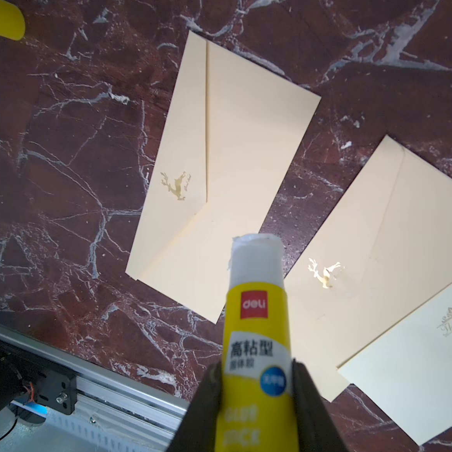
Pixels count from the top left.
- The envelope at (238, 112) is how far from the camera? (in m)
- 0.208 meters
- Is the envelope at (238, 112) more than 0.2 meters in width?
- no
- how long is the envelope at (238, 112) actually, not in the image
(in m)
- 0.219 meters
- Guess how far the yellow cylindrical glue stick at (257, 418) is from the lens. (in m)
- 0.070 meters
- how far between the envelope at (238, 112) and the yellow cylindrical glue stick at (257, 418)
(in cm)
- 19.2 centimeters
